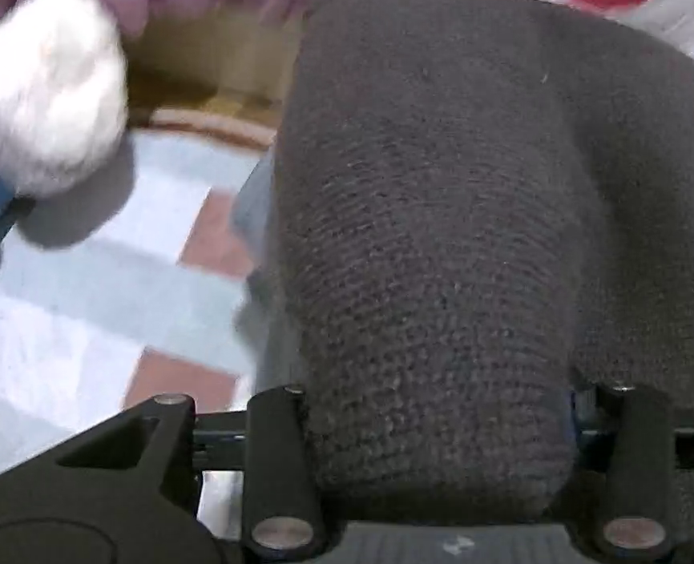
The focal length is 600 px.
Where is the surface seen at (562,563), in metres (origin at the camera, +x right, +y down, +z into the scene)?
(0.022, 0.032, 0.058)

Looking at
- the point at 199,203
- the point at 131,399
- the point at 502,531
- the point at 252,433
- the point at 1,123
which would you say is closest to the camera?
the point at 502,531

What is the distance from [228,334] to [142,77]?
24.8 centimetres

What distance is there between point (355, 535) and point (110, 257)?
37.5cm

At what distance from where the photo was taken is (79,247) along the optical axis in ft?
1.314

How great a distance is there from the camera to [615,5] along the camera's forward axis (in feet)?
0.887

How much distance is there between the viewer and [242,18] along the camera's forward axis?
0.389m

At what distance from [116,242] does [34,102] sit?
0.134 m

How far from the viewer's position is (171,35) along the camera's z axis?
0.432 metres

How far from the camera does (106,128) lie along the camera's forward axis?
334 mm

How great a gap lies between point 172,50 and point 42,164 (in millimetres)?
183

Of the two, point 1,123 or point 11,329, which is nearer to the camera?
point 1,123

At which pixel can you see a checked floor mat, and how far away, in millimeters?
(89,303), 383 millimeters

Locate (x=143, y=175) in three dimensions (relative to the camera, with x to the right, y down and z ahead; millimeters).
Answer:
(-156, -76, 431)

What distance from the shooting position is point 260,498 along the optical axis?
0.073 metres

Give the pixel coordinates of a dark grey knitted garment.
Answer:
(449, 207)

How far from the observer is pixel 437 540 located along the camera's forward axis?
2.53 inches

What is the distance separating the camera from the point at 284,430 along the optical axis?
8.8cm

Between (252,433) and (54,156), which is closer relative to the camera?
(252,433)
